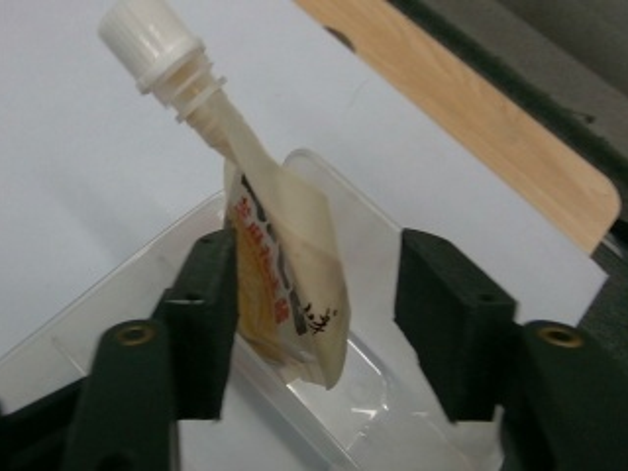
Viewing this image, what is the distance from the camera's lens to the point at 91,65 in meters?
0.27

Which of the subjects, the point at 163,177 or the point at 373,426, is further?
the point at 163,177

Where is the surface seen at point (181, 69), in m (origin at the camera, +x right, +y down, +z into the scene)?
(-0.030, -0.037, 0.093)

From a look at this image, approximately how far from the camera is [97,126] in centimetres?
25.2

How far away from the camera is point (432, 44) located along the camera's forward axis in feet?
1.21

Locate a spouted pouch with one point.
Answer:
(283, 265)

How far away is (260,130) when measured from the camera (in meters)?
0.28

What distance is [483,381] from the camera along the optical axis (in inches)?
3.03

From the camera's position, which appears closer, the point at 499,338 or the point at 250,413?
the point at 499,338

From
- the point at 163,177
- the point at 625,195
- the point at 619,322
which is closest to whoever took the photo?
the point at 163,177

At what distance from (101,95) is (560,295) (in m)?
0.32

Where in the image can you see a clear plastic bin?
[364, 210]

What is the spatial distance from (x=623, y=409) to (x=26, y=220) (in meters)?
0.26

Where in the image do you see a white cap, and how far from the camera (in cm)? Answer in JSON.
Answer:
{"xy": [150, 38], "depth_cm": 9.0}

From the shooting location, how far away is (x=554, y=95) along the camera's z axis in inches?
49.63

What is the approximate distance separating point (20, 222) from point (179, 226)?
10.7 centimetres

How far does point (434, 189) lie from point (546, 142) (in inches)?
5.10

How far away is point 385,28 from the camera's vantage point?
36.4 centimetres

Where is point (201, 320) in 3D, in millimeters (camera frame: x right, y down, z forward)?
(-19, 14, 69)

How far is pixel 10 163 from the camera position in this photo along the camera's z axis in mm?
232
